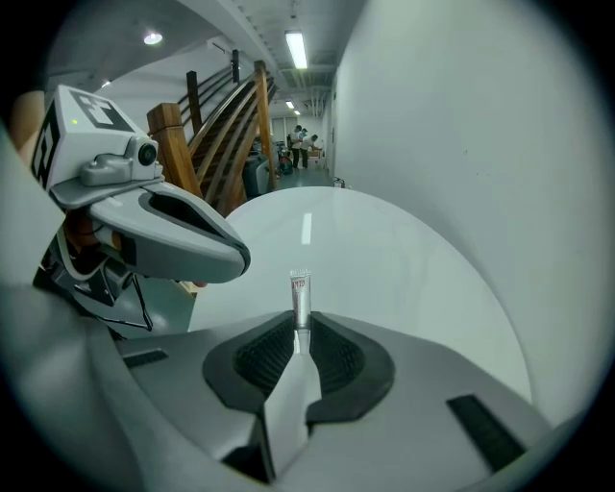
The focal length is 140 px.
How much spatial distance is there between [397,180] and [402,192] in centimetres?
7.5

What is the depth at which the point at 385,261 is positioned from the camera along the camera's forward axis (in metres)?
0.254

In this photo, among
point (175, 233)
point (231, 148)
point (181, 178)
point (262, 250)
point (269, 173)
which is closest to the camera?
point (175, 233)

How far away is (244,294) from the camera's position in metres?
0.217

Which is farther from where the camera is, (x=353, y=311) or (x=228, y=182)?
(x=228, y=182)

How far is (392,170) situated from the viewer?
1.926 ft

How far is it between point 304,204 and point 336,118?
2.570 meters

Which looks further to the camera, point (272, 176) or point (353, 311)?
point (272, 176)

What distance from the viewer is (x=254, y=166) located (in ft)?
5.880

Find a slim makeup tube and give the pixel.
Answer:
(301, 296)

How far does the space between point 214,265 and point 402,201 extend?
0.672 m

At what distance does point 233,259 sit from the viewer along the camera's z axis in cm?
8.8

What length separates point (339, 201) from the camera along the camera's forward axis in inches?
18.17

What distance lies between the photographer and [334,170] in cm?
248.6

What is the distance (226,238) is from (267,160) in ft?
7.618

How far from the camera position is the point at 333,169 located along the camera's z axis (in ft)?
8.674

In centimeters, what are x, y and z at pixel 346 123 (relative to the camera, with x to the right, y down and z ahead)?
(49.2, -141.9, 141.6)

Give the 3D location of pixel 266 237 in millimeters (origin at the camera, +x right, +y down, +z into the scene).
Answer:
(-88, -10, 325)
